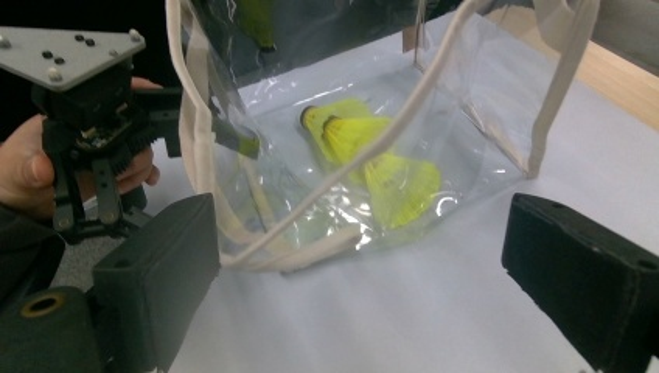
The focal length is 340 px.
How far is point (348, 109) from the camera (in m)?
0.325
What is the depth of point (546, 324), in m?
0.235
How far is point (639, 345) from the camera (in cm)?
6.4
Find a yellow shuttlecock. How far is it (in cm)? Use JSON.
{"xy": [403, 179], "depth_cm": 29.7}
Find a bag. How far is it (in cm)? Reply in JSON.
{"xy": [367, 112], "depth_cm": 33.0}
